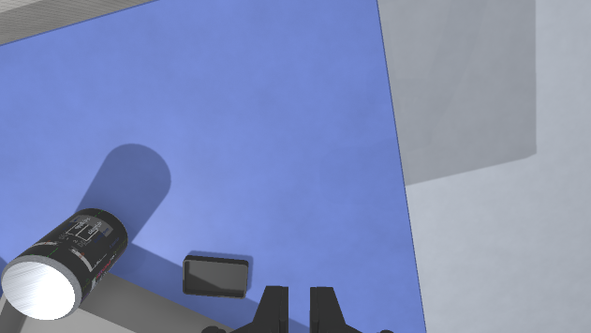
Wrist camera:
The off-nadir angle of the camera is 18 degrees.
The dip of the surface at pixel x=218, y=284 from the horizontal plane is 0 degrees.
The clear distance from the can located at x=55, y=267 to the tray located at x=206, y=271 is 71 mm.
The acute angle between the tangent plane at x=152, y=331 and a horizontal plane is 90 degrees.
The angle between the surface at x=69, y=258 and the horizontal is 90 degrees.
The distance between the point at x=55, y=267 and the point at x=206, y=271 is 171 mm.
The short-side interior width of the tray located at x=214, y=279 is 48 mm.
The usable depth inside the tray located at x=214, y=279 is 8 mm.
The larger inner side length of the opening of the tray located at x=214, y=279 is 77 mm.
